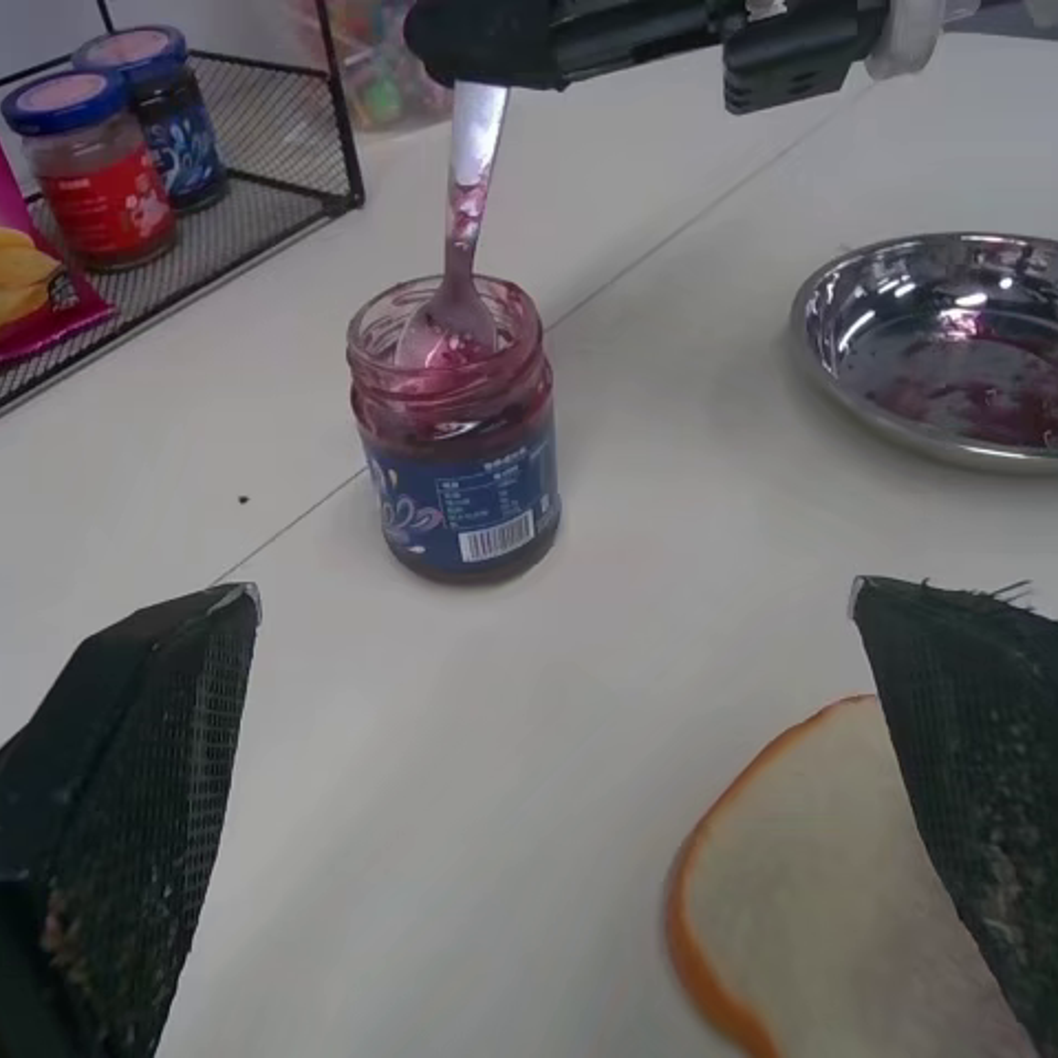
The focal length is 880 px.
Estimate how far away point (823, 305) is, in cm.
32.3
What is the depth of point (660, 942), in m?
0.192
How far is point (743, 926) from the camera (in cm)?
18.0
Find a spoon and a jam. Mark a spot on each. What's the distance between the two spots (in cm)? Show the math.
Spoon: at (450, 331), depth ≈ 23.2 cm
Jam: at (455, 428), depth ≈ 22.9 cm
Offset in the image plane ≈ 2.6 cm
Depth offset = 23.2 - 22.9 = 0.3 cm
Total distance = √(offset in the image plane² + depth offset²) = √(2.6² + 0.3²) = 2.6 cm
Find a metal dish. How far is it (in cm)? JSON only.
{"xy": [988, 351], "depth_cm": 31.7}
